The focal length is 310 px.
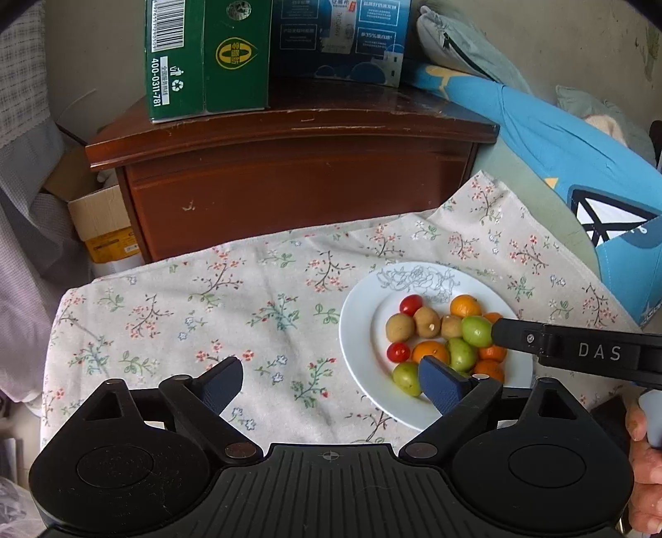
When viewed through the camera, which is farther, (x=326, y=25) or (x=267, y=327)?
(x=326, y=25)

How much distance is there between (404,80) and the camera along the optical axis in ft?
1.61

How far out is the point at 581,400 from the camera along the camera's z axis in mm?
238

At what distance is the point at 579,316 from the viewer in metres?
0.27

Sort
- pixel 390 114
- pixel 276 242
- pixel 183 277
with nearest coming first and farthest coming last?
pixel 390 114 < pixel 183 277 < pixel 276 242

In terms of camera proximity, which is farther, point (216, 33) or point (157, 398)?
point (216, 33)

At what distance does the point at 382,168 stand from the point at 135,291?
0.32m

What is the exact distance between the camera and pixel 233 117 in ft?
0.78

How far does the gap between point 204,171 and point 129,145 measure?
85 mm

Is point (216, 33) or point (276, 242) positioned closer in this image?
point (216, 33)

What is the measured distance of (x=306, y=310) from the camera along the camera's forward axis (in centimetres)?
30.5

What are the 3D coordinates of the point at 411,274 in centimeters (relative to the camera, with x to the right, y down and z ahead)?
(8.9, -1.3, 33.8)

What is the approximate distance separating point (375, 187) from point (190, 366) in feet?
0.95

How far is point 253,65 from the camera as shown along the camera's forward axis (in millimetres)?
211

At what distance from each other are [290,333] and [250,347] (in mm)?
40

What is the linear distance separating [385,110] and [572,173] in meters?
0.23

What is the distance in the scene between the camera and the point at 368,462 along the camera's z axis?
5.8 centimetres

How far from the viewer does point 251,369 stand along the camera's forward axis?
0.25 meters

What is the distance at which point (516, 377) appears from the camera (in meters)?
0.25

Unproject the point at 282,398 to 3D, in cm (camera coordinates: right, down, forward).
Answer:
(-4.0, 9.1, 23.6)

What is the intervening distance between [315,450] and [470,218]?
0.41m

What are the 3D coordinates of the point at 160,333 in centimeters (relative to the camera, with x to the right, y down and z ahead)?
(-16.7, 4.7, 26.7)

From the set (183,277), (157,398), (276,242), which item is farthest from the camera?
(276,242)
